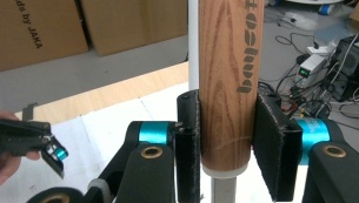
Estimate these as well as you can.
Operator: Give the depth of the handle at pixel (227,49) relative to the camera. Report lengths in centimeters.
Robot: 8.4 cm, roughly.
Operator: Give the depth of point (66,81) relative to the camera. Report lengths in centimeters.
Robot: 169.4 cm, roughly.
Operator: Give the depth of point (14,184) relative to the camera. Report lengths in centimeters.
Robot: 43.4 cm, roughly.
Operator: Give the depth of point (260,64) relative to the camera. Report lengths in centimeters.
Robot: 178.4 cm, roughly.
